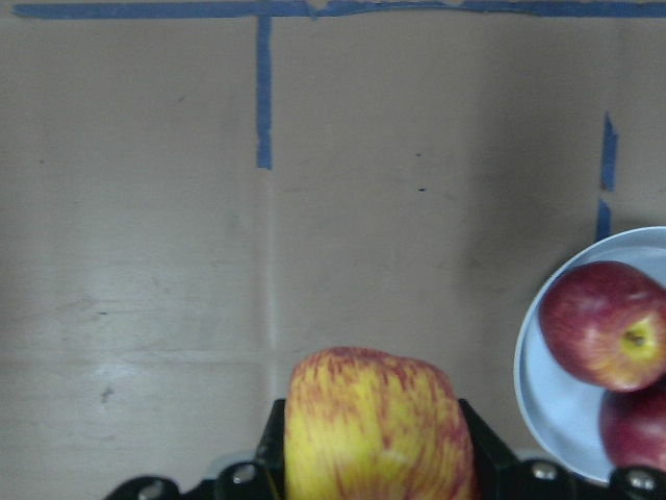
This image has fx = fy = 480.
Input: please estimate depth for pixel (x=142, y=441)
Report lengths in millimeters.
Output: 355 mm
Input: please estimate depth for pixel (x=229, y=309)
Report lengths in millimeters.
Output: 342 mm
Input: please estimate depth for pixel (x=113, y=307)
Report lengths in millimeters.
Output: 342 mm
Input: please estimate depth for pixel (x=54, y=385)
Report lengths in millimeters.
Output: 349 mm
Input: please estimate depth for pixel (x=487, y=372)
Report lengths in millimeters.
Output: 350 mm
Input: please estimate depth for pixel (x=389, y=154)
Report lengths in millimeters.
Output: 329 mm
